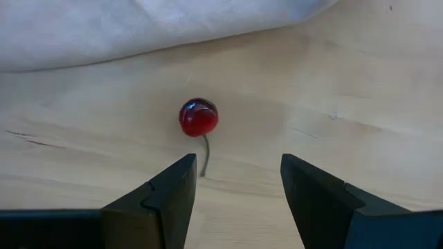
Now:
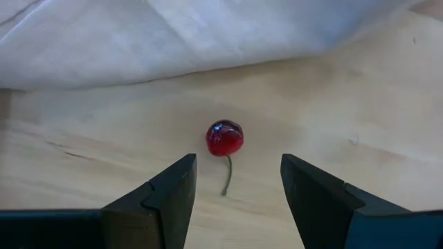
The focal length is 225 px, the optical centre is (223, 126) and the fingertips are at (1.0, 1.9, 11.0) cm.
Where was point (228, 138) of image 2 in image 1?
[202, 118]
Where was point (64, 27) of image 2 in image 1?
out of view
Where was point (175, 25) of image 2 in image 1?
out of view
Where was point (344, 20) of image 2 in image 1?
out of view
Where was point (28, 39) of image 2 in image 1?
out of view
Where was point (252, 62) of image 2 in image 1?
[223, 36]
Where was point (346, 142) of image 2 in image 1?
[325, 117]
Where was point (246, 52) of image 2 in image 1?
[216, 25]
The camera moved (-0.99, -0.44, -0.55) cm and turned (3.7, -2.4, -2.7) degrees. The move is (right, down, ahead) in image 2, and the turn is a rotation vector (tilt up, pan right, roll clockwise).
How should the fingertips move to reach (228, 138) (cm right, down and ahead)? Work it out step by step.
Match in image 1: (202, 118)
Lens distortion: small
With the camera's turn undone = (202, 118) rotated by (-3.7, 2.4, 2.7) degrees = (212, 132)
Disparity in x = 212 - 228 = -16 px
Pixels from centre = 212 - 223 = -11 px
Depth = (focal length · move right - pixels from centre · move ahead) / disparity = (225 · (-0.99) - (-11) · (-0.55)) / (-16) = (-222.75 - 6.05) / (-16) = -228.8 / (-16) = 14.3 cm
Right of the camera = (x - centre x) · depth / focal length = (228 - 223) · 14.3 / 225 = 0.3 cm
Down from the camera = (y - centre y) · depth / focal length = (138 - 126) · 14.3 / 225 = 0.8 cm
Offset = (right, down, depth) - fingertips = (0.3, 0.8, 14.3) - (1.0, 1.9, 11.0) = (-0.7, -1.1, 3.3) cm
Is that point where the fingertips would close? no
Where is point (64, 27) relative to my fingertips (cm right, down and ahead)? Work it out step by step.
Match in image 1: out of view, so can't triangulate
Depth by eye ≈ 11.3 cm
Right of the camera ≈ -8.1 cm
Down from the camera ≈ -5.1 cm
Offset = (right, down, depth) - fingertips = (-8.1, -5.1, 11.3) - (1.0, 1.9, 11.0) = (-9.1, -7.0, 0.3) cm
Is that point where the fingertips would close? no
